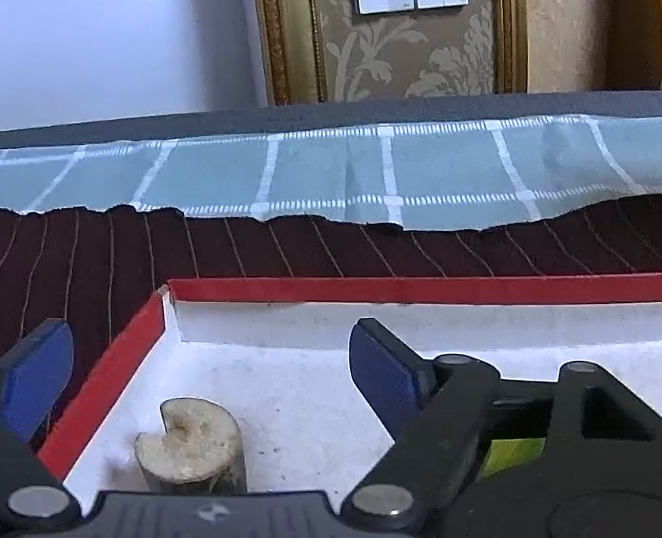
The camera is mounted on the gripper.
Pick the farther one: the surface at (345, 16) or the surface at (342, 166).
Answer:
The more distant is the surface at (345, 16).
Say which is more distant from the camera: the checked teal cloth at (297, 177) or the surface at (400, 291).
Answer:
The checked teal cloth at (297, 177) is more distant.
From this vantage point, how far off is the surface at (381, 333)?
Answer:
Close to 13.8cm.
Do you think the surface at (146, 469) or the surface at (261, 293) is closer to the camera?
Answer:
That's the surface at (146, 469).
